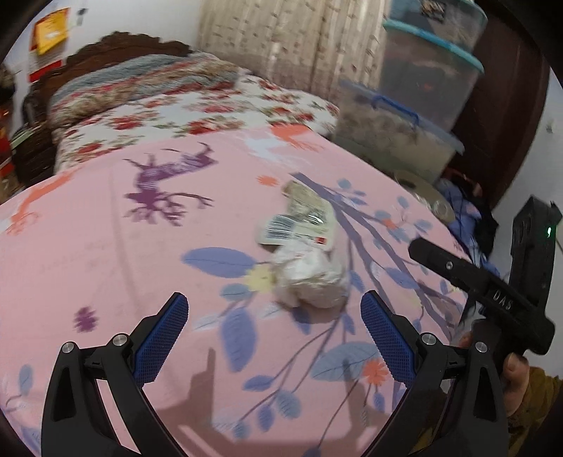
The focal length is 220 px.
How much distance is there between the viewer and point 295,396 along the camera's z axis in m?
0.13

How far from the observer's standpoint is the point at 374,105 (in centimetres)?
53.0

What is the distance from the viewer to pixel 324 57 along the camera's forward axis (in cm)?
104.8

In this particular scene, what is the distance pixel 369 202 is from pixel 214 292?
29.4 cm

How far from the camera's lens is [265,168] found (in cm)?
35.9

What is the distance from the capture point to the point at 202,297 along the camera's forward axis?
0.579 ft

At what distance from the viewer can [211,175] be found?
1.034 ft

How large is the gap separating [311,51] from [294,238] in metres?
1.55

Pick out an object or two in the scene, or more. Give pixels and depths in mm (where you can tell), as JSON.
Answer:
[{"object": "folded floral quilt", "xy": [169, 102], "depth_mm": 898}, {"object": "pink floral bedsheet", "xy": [106, 253], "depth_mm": 179}, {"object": "dark wooden headboard", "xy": [116, 49]}, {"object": "flattened snack wrapper", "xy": [304, 218], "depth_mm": 238}, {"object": "crumpled white plastic wad", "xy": [311, 278], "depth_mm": 153}]

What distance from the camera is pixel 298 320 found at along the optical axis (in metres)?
0.18

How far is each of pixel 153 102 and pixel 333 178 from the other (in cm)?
112.7

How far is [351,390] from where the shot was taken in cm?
14.1

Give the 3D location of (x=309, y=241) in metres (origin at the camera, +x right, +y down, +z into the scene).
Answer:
(0.031, 0.005, 0.197)

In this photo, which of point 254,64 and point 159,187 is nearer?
point 159,187

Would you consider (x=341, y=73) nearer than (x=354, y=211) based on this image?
No

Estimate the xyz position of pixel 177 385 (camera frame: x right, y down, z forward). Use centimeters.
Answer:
(-7.2, 11.0, 11.9)

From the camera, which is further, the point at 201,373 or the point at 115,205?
the point at 115,205

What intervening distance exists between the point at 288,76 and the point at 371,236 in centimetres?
159.7
